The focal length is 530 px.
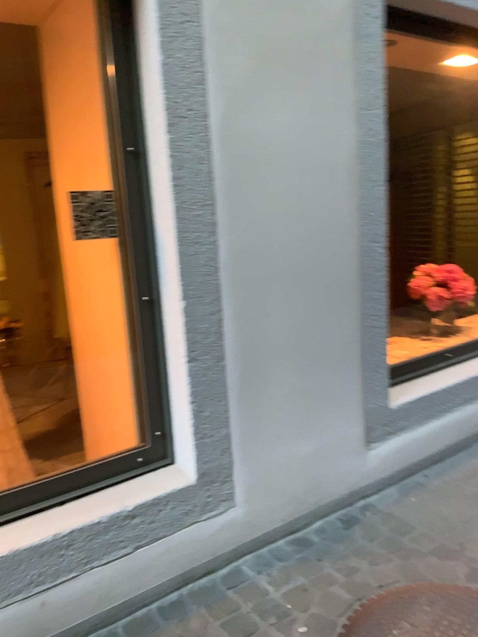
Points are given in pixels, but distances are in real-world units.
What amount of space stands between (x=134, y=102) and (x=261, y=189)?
0.49 metres

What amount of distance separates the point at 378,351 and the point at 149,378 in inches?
38.5

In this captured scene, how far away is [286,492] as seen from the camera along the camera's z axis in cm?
202

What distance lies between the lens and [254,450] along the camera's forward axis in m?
1.91

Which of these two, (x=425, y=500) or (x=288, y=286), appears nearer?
(x=288, y=286)

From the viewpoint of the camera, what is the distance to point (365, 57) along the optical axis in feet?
6.61

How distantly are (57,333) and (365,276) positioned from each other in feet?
11.0

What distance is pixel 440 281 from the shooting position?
338 centimetres

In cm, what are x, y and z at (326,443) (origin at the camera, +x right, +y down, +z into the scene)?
(35, 52, 211)

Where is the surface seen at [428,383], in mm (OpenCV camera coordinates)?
(927, 350, 2592)

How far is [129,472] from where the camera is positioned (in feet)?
5.89

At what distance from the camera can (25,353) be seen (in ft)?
13.2

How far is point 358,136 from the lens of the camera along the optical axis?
6.66 ft

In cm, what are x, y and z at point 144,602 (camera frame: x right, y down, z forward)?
(-30, 92, 169)

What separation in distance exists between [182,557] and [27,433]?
1846mm

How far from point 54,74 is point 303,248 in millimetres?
3430

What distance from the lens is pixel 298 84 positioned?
1.84 m

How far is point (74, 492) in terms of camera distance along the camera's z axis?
66.4 inches

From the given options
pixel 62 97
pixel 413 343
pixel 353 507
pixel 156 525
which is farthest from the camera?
pixel 62 97

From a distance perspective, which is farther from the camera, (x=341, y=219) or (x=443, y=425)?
(x=443, y=425)

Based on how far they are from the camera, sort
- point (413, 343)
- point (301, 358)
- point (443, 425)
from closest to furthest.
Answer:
point (301, 358)
point (443, 425)
point (413, 343)

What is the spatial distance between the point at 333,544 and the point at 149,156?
1.51 metres

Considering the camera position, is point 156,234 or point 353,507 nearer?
point 156,234
